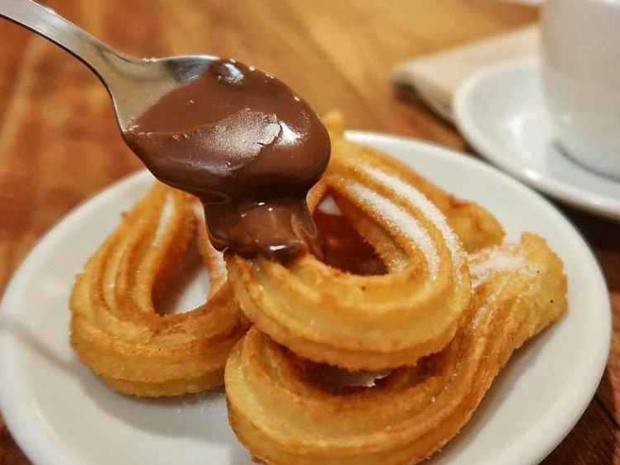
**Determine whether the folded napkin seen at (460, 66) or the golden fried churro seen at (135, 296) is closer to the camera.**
golden fried churro

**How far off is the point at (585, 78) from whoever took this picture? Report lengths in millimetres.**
334

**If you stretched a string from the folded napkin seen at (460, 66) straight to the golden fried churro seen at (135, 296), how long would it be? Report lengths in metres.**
0.240

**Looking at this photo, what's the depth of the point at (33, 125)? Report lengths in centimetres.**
38.9

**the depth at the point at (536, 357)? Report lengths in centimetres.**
24.2

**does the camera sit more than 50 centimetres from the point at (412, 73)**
no

